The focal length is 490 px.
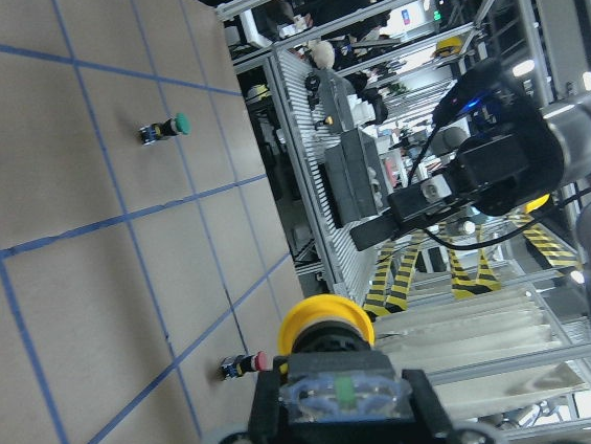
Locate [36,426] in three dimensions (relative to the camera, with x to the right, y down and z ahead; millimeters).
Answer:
(-253, 199, 482)

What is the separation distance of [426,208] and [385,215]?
1.28 inches

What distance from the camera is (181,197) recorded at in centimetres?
87.3

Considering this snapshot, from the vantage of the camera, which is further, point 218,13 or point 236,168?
point 218,13

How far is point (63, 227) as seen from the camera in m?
0.594

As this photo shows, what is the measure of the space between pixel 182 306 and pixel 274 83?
1235mm

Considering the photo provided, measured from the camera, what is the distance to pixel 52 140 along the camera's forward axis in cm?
61.9

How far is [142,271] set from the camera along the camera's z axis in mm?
711

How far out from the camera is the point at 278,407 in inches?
5.17

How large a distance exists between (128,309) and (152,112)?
1.207 feet

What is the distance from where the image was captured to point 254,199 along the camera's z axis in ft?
3.922

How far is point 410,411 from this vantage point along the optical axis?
0.422 feet

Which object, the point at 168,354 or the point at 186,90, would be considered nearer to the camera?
the point at 168,354

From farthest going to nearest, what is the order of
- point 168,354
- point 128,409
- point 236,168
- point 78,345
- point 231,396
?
point 236,168, point 231,396, point 168,354, point 128,409, point 78,345

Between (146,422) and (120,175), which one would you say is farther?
(120,175)

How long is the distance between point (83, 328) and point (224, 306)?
0.352m

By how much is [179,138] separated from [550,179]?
0.692 meters

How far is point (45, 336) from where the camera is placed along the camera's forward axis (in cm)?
52.3

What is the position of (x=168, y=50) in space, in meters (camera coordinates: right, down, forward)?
(-0.252, -0.341, 0.981)

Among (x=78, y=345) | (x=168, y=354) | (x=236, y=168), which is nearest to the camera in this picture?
(x=78, y=345)

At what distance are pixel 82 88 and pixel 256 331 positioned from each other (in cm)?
56.3

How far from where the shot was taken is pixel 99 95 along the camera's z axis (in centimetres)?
73.1

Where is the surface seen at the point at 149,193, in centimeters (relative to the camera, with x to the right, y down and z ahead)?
(-23.2, -4.6, 78.4)
